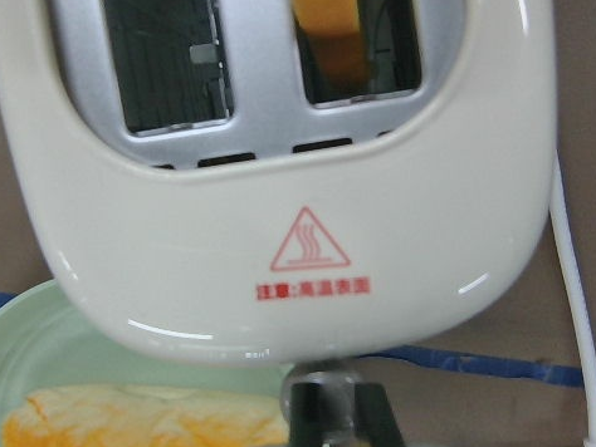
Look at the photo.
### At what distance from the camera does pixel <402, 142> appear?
12.5 cm

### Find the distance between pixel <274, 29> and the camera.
13.0 cm

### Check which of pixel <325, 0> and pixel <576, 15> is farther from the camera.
Pixel <576, 15>

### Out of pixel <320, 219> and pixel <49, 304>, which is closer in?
Pixel <320, 219>

